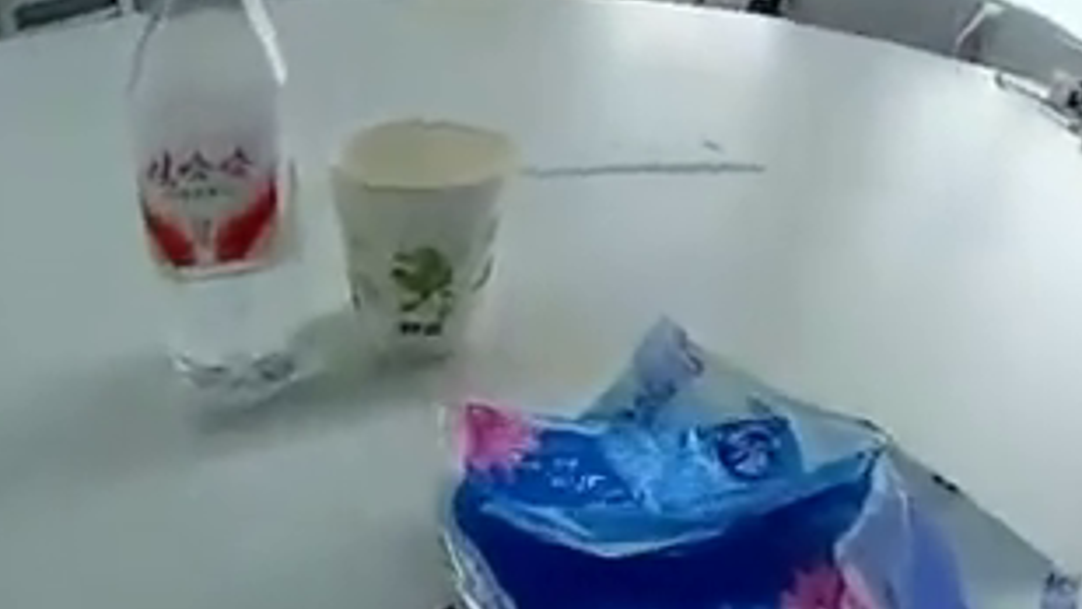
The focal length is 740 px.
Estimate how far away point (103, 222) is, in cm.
35.1
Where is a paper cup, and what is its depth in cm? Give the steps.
Pixel: (425, 218)
Edges: (344, 238), (495, 238)
Span in the image = 495 − 344 = 151 px
True span ≈ 5.5 cm
Distance = focal length × true span ÷ span in the image = 740 × 5.5 ÷ 151 = 27.0 cm
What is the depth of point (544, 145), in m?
0.481
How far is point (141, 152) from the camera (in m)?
0.190
